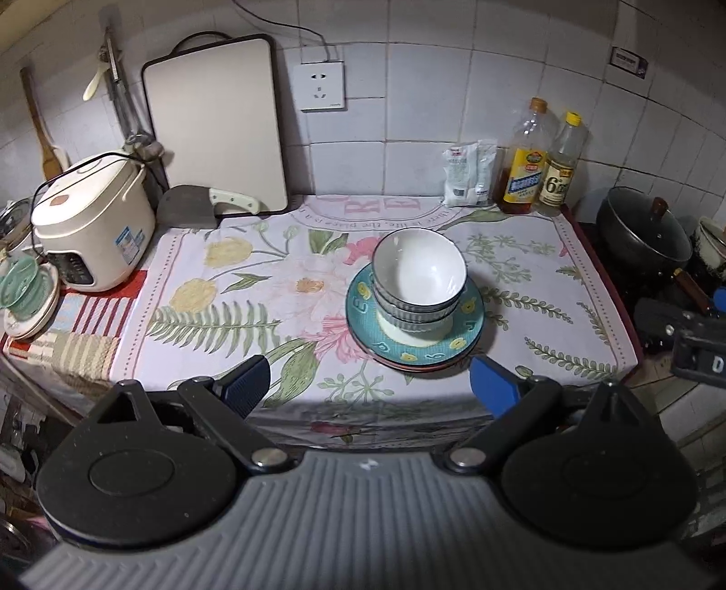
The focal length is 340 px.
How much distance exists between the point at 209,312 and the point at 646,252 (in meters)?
0.809

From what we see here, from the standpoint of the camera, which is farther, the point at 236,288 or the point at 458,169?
the point at 458,169

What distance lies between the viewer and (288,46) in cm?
46.7

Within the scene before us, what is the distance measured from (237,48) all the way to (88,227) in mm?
397

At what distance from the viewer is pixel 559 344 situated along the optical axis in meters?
0.470

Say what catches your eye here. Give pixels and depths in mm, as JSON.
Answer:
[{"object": "floral-clothed desk", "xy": [227, 282], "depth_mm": 557}, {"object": "teal patterned plate", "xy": [363, 313], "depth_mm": 479}, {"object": "red-rimmed plate", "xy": [410, 366], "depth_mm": 412}]

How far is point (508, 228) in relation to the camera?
2.123ft

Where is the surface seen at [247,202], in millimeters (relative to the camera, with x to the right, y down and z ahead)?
(-234, -153, 625)

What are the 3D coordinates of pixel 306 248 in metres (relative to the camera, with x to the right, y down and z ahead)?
(-0.109, -0.057, 0.608)

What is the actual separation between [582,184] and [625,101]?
244 millimetres

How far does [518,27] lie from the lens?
0.427 m

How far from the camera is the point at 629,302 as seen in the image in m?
0.546

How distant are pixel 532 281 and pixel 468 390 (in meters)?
0.250

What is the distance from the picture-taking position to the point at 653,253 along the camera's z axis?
473 millimetres

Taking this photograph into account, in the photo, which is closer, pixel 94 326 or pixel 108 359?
pixel 108 359

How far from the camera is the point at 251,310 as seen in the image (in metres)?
0.520

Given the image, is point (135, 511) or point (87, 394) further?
point (87, 394)

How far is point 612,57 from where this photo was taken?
0.428 m
